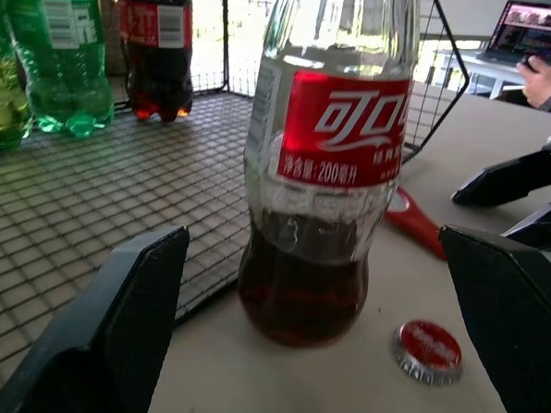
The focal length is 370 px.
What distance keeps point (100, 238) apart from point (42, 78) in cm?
16.3

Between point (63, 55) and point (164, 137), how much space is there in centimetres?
9.5

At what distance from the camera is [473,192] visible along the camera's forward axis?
0.884ft

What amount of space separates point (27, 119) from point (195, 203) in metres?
0.152

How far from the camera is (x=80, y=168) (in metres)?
0.263

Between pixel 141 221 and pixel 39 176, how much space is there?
0.092 metres

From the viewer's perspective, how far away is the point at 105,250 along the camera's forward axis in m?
0.190

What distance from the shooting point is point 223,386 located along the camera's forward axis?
0.132 meters

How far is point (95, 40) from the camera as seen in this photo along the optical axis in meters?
0.282

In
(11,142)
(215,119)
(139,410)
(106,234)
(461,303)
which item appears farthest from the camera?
(215,119)

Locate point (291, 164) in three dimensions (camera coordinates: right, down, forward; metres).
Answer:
(0.005, -0.013, 0.117)

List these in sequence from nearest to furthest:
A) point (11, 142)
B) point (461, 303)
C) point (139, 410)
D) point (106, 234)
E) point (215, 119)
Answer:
point (139, 410)
point (461, 303)
point (106, 234)
point (11, 142)
point (215, 119)

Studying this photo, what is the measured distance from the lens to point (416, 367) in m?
0.145

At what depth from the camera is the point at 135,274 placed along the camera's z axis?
2.72 inches

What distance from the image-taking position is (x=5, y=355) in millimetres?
131

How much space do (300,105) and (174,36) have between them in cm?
24.8

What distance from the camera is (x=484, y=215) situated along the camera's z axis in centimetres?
26.1

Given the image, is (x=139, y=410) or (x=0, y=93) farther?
(x=0, y=93)

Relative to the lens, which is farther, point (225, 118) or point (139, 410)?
point (225, 118)

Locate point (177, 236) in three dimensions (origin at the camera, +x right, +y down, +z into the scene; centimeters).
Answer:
(-2.5, 0.8, 9.3)

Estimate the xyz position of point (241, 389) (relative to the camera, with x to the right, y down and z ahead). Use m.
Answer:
(-0.012, 0.067, 0.132)

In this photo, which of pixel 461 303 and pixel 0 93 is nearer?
pixel 461 303
